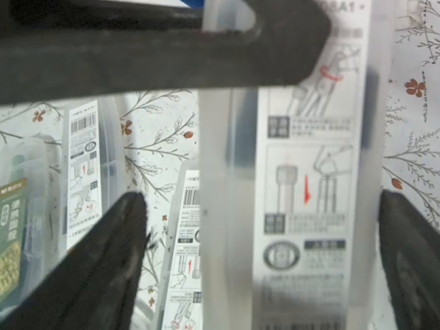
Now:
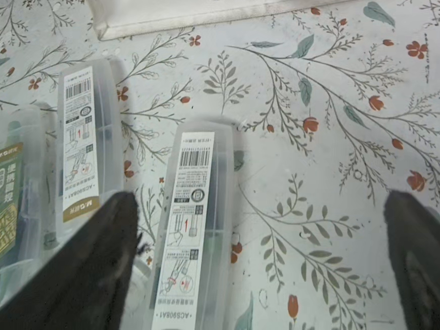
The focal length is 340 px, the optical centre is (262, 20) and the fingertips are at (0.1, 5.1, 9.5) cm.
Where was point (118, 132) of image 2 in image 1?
[122, 167]
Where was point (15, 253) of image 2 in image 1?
[18, 294]
